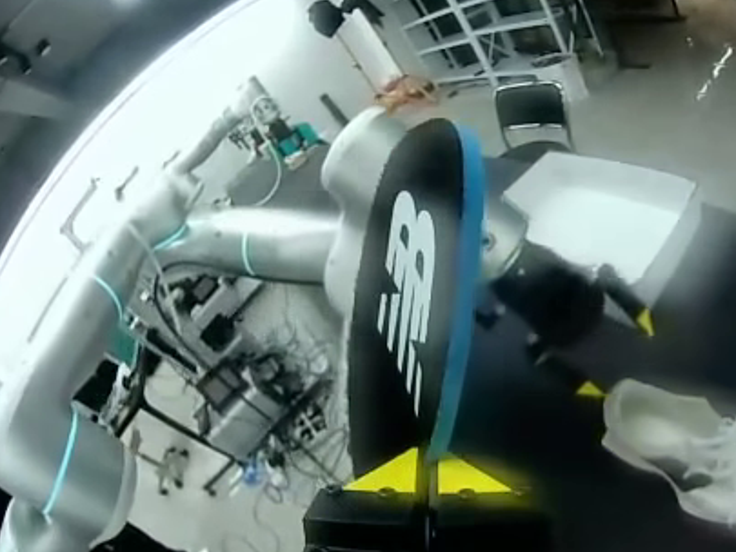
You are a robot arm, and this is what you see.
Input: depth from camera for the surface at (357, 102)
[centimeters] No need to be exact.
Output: 479 cm or so.
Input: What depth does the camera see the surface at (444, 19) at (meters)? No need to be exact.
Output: That's 4.11 m.
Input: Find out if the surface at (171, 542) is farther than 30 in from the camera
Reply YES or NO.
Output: YES
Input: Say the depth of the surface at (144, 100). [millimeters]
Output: Roughly 3484 mm from the viewpoint.
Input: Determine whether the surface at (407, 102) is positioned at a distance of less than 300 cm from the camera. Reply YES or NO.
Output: NO
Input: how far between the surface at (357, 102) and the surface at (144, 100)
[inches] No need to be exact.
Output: My estimate is 108 in.
